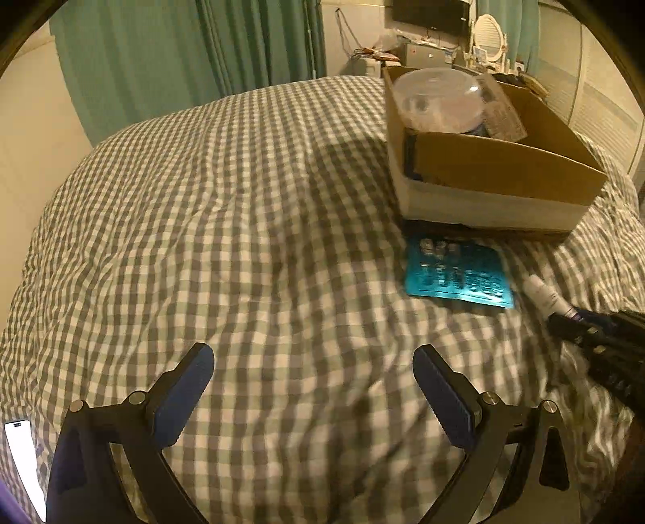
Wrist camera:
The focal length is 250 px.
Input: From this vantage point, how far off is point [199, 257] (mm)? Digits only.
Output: 209
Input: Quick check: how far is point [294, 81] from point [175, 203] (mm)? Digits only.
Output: 2184
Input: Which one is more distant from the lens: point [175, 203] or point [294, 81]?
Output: point [294, 81]
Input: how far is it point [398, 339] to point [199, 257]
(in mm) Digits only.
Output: 179
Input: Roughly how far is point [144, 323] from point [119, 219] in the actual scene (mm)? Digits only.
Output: 192
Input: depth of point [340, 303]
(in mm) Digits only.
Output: 178
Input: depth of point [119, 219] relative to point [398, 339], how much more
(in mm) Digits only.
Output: 110
